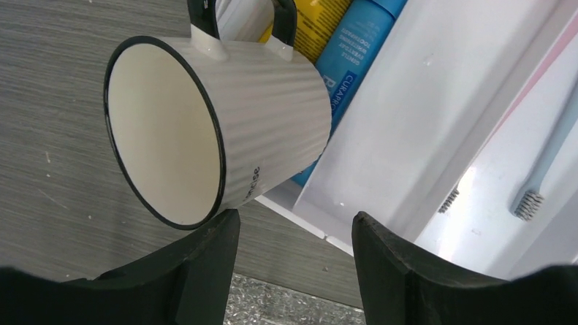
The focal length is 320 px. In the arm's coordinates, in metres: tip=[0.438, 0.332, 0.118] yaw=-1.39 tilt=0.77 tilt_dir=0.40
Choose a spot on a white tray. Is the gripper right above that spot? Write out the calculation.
White tray: pixel (465, 49)
Spot straight below the gripper: (320, 186)
Error right in the picture ≈ 0.097 m
Error up in the picture ≈ 0.095 m
Picture right, in the arm's axes = (cos(yaw), sin(yaw)) = (cos(-1.39), sin(-1.39)) = (0.180, -0.984)
Picture up, in the arm's axes = (-sin(yaw), cos(yaw)) = (0.984, 0.180)
Move = error right × picture right + error up × picture up = 0.097 × (0.180, -0.984) + 0.095 × (0.984, 0.180) = (0.111, -0.078) m
Goal = tip + move = (0.438, 0.332) + (0.111, -0.078) = (0.549, 0.254) m
Distance to move = √(0.111² + (-0.078)²) = 0.136 m
Lined up (within 0.02 m)? 0.136 ≥ 0.02, so no
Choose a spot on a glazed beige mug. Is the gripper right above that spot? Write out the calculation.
Glazed beige mug: pixel (218, 109)
Spot straight below the gripper: (320, 186)
Error right in the picture ≈ -0.021 m
Error up in the picture ≈ 0.048 m
Picture right, in the arm's axes = (cos(yaw), sin(yaw)) = (cos(-1.39), sin(-1.39)) = (0.180, -0.984)
Picture up, in the arm's axes = (-sin(yaw), cos(yaw)) = (0.984, 0.180)
Move = error right × picture right + error up × picture up = -0.021 × (0.180, -0.984) + 0.048 × (0.984, 0.180) = (0.043, 0.029) m
Goal = tip + move = (0.438, 0.332) + (0.043, 0.029) = (0.481, 0.361) m
Distance to move = √(0.043² + 0.029²) = 0.052 m
Lined up (within 0.02 m)? 0.052 ≥ 0.02, so no
